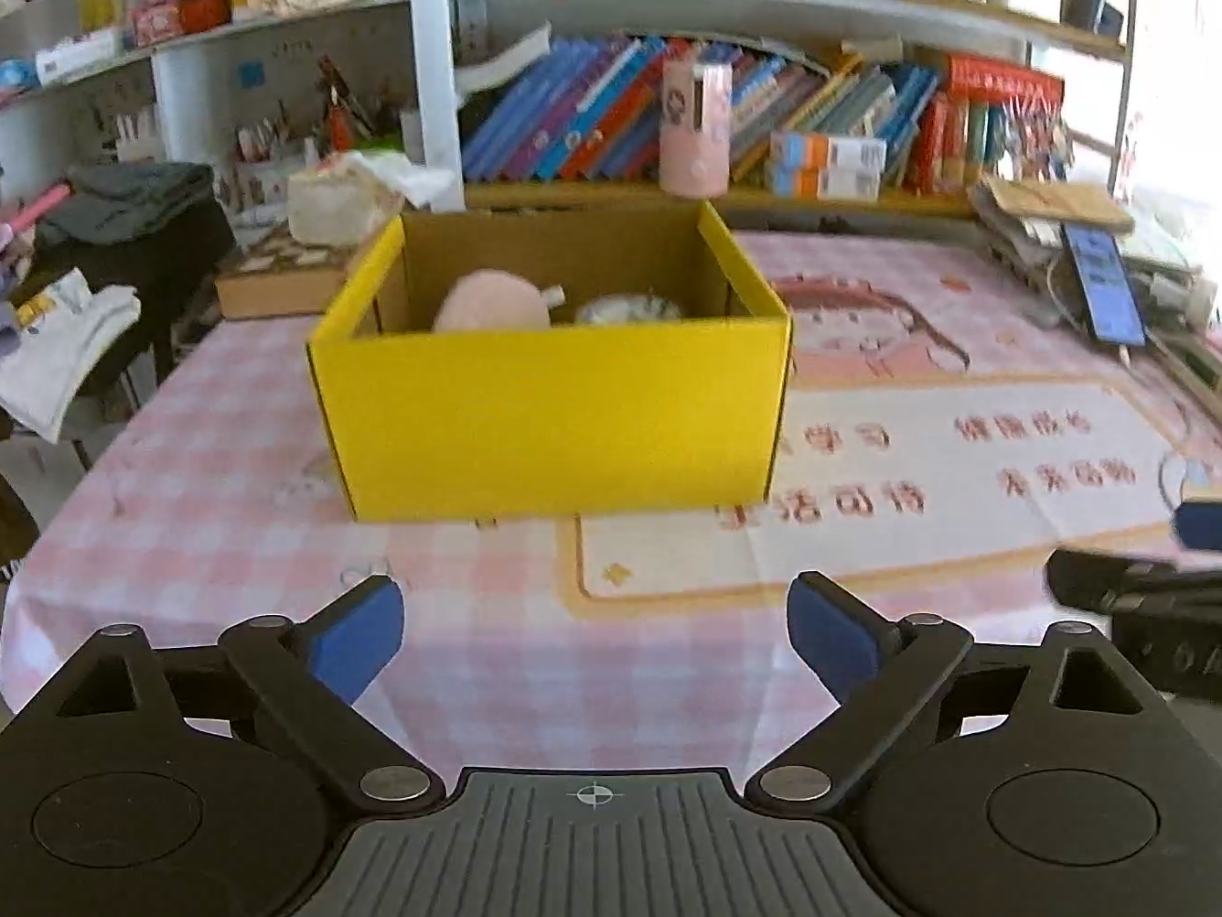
(1) I'm about to grab the yellow cardboard box. How wide is it in inches? Number only.
Solution: 9.3
(2) checking depth order, the pink plush toy or the yellow cardboard box nearer the camera?
Solution: yellow cardboard box
(3) i need the depth for the pink bottle
(Unit: inches) Number only.
Solution: 28.7
(4) Need depth of the bookshelf from the camera. (Unit: inches) Number only.
Solution: 30.8
(5) what is distance of the printed mat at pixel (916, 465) to the camera
(Unit: inches) Number only.
Solution: 16.2
